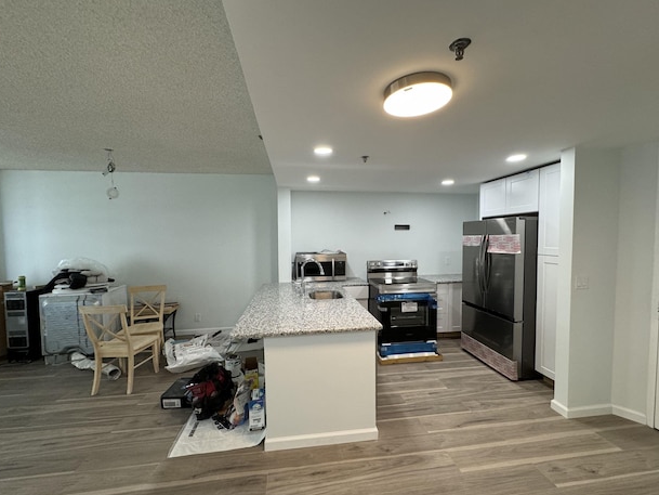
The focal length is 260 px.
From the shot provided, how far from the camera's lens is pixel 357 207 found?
4.29m

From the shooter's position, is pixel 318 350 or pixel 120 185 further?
pixel 120 185

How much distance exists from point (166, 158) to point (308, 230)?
6.83 ft

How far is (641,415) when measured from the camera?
6.75ft

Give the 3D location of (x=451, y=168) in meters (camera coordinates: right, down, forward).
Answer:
(1.25, -0.81, 2.73)

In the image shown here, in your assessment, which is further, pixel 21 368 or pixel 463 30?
pixel 21 368

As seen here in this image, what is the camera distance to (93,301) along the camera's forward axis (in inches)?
129

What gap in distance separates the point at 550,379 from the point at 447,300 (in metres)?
1.43

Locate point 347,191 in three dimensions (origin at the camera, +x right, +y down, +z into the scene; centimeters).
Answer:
(29, -89, 418)

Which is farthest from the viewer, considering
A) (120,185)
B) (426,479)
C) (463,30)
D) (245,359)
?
(120,185)

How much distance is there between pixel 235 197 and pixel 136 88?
2.43 metres

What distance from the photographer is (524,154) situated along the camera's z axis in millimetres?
2244

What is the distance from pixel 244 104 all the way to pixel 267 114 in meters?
0.61

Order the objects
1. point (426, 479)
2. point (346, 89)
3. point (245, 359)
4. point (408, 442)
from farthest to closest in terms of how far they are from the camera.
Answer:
point (245, 359) > point (408, 442) > point (426, 479) > point (346, 89)

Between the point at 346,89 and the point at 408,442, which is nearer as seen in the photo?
the point at 346,89

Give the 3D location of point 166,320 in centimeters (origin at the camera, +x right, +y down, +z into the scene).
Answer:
(-240, 106, 388)

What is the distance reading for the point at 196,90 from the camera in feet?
5.75

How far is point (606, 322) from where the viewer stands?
2.17m

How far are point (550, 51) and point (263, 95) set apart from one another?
118cm

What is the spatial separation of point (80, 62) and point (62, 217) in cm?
338

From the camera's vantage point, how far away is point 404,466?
1.68 m

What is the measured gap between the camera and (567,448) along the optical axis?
181 centimetres

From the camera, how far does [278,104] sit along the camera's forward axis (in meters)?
1.39
